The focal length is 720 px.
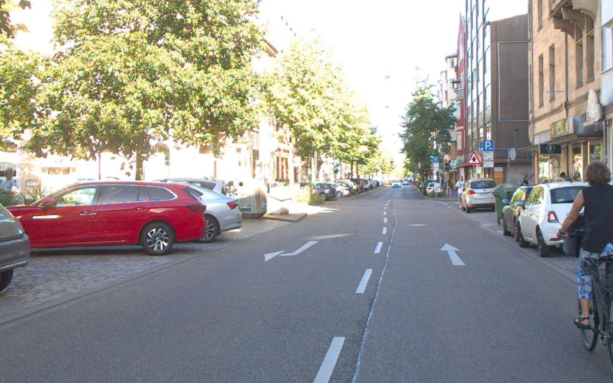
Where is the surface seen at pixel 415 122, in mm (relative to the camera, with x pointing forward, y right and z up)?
(71996, 11001, 6598)

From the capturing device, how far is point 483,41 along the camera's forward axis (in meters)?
65.4

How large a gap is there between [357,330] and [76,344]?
8.97ft

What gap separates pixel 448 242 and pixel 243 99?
10038 millimetres

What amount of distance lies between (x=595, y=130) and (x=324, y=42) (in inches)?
1470

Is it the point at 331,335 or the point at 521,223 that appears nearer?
the point at 331,335

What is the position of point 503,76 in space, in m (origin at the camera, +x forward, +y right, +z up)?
(59.40, 16.54, 9.18)

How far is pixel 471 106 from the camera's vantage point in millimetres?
77478

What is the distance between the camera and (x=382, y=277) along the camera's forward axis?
471 inches

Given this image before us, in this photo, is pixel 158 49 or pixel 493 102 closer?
pixel 158 49

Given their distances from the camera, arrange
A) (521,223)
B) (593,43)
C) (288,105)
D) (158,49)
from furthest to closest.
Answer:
(288,105) > (593,43) > (158,49) > (521,223)

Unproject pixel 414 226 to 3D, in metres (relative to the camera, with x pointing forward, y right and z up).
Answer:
(25.59, 3.86, -1.19)

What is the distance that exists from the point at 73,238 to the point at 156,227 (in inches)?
63.3

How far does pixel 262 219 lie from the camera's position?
2903 centimetres

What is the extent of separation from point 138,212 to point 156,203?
1.33ft

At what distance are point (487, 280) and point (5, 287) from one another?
23.4 ft

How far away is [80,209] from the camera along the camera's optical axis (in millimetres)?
14631

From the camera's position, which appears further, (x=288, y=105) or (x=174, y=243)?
(x=288, y=105)

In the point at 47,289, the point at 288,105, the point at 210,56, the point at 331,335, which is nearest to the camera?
the point at 331,335

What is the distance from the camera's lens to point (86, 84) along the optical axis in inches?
900

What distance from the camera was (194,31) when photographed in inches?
961

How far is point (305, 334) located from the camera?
7281mm

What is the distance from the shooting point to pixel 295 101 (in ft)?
156
